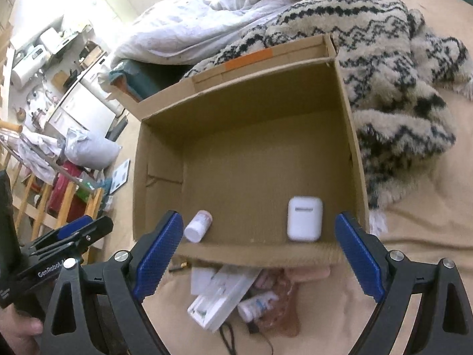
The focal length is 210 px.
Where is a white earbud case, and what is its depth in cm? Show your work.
Position in the image: (304, 218)
Edge pixels: (287, 218), (322, 220)
Size in the image = sqrt((322 - 287)^2 + (220 - 218)^2) = 35 px
Actual size: about 4.2 cm
Depth = focal length * actual size / size in the image = 210 * 4.2 / 35 = 25.2 cm
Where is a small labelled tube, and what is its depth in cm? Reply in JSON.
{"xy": [259, 307], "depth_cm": 18.8}
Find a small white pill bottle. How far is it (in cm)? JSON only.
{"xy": [197, 226], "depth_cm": 26.8}
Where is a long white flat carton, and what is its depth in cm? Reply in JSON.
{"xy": [222, 297], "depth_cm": 19.4}
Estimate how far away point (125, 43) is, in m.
0.449
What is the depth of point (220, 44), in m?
0.521
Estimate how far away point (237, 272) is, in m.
0.219
